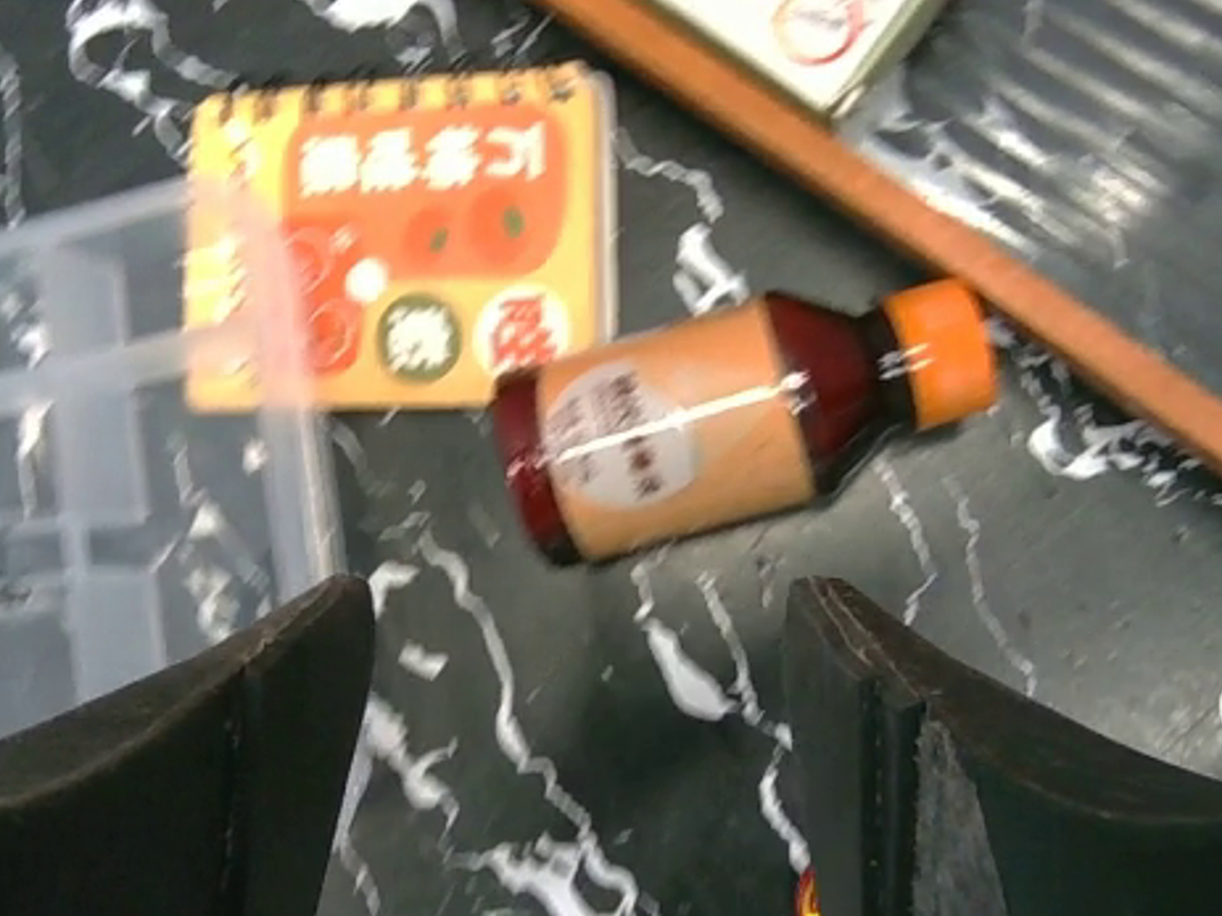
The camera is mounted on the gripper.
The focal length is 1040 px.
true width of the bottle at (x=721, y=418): 0.042 meters
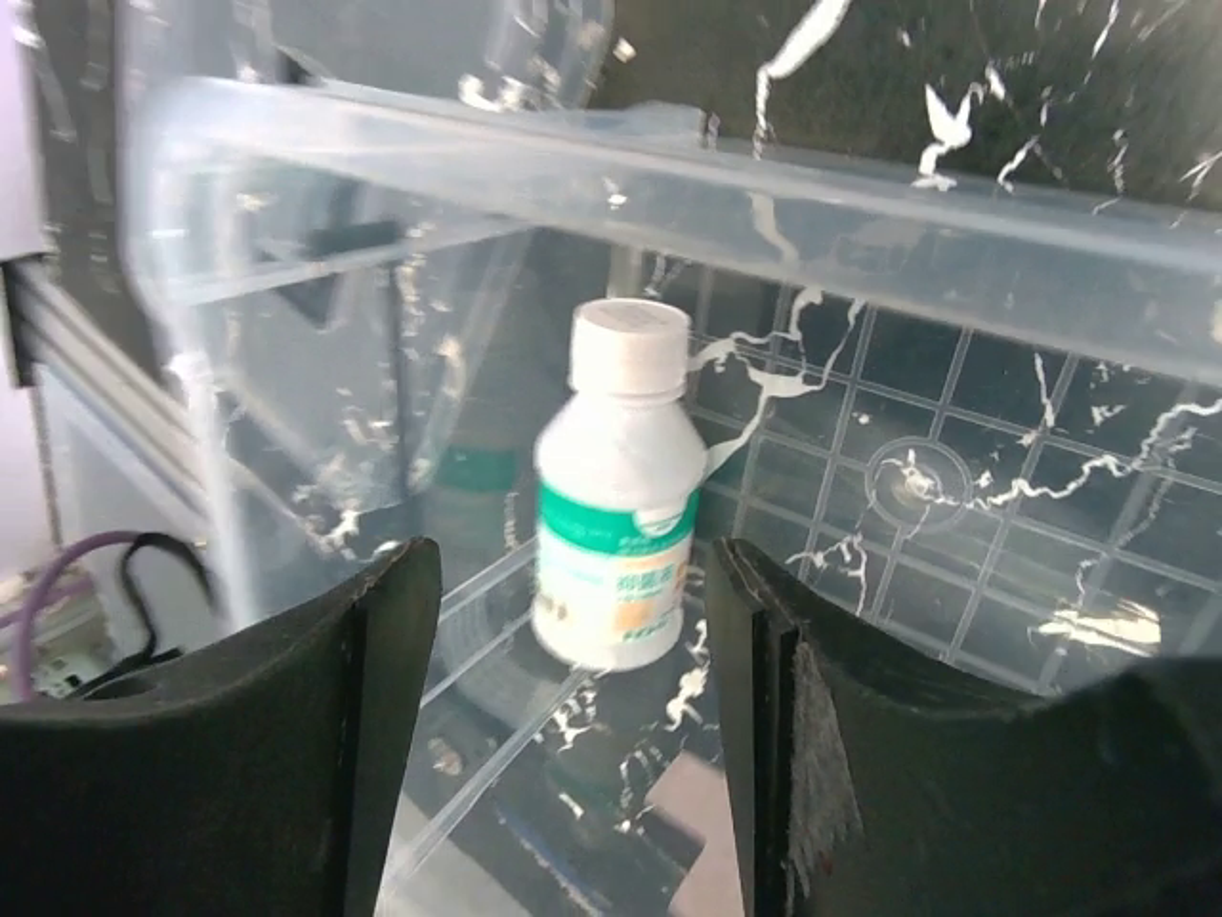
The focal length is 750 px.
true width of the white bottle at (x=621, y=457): 0.041 meters
